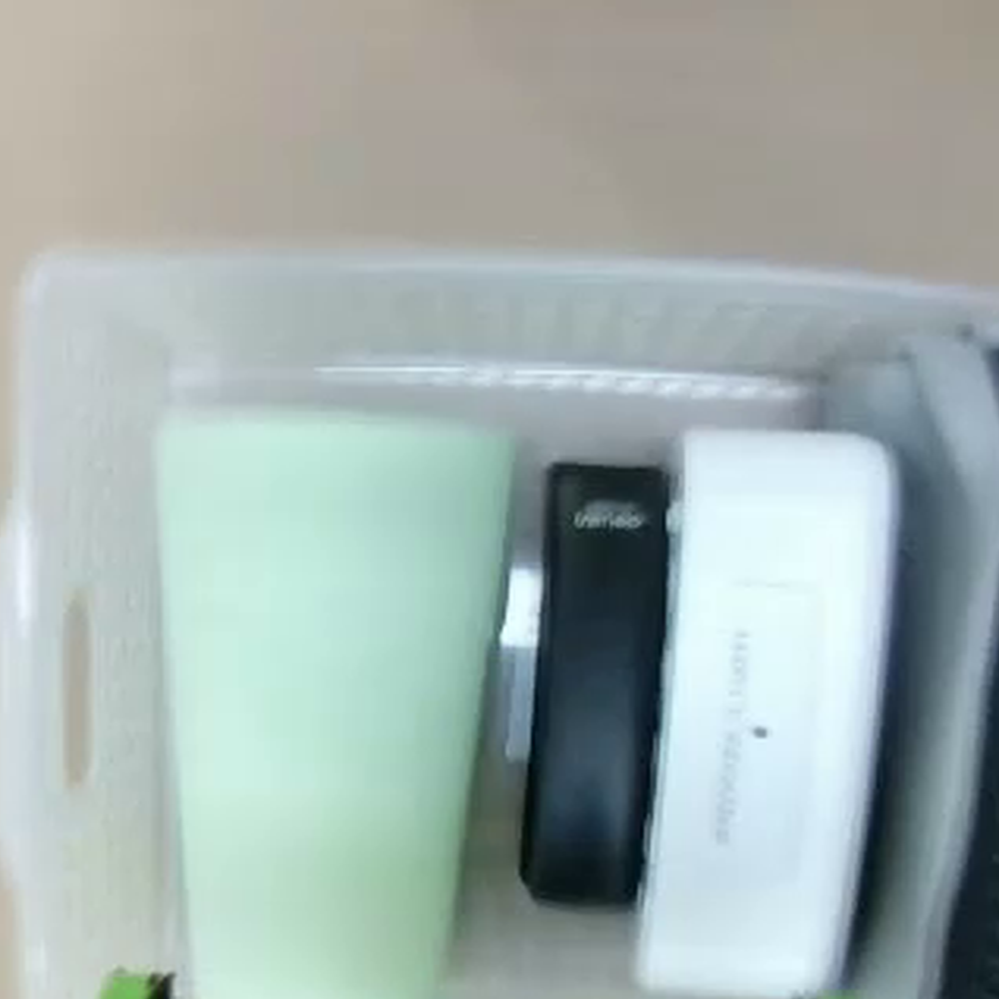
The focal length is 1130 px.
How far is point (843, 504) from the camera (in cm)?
23.7
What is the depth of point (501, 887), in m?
0.33
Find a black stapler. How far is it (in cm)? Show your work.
Position in the image: (595, 680)
Edge pixels: (581, 907), (612, 465)
Size in the image = √((612 − 581)² + (907 − 465)²) = 443 px
Real size ≈ 11.2 cm
Depth = focal length × real size / size in the image = 1130 × 11.2 / 443 = 28.6 cm
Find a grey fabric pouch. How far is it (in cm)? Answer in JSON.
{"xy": [956, 708], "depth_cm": 20.8}
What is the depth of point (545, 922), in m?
0.33
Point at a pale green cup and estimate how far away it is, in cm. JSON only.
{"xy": [315, 727], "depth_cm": 26.0}
